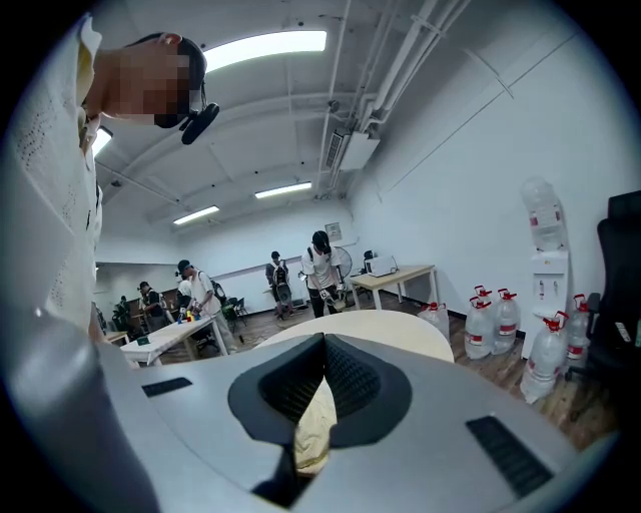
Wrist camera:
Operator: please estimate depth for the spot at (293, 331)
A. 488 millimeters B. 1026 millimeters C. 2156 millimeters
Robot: B
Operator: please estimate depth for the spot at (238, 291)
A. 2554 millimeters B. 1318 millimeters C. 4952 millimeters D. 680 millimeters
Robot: C
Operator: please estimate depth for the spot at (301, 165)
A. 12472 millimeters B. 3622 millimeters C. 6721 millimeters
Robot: B
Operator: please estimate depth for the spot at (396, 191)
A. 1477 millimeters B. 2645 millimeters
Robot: B
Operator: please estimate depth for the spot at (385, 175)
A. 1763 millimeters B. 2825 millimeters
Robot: B
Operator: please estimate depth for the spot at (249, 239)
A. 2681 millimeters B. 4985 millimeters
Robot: B
